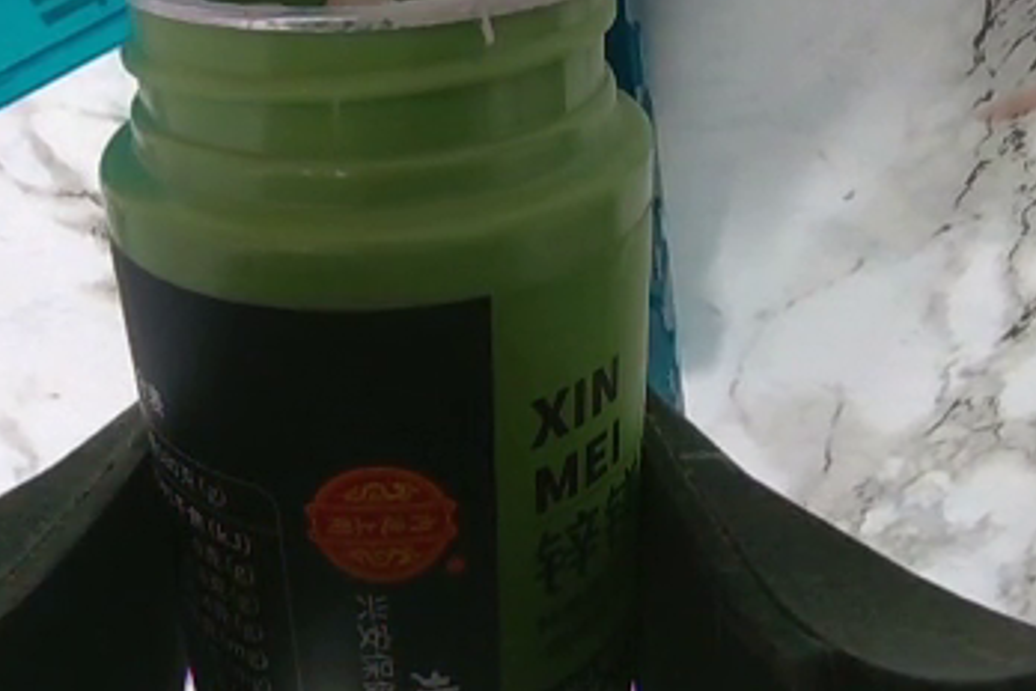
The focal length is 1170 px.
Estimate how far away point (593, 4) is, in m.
0.09
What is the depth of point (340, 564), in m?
0.10
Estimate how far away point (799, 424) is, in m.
0.22
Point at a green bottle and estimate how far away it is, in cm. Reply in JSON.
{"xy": [376, 180], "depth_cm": 8.5}
